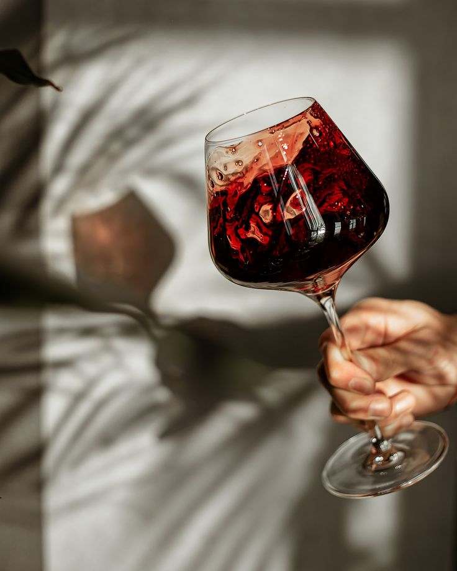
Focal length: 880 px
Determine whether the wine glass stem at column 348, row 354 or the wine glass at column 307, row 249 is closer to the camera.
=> the wine glass
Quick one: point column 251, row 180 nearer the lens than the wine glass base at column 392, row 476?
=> yes
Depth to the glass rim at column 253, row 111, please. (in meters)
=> 0.473 m
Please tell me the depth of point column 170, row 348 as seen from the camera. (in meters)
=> 0.676 m
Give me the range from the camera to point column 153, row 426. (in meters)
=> 0.685 m
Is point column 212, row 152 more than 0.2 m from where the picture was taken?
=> yes
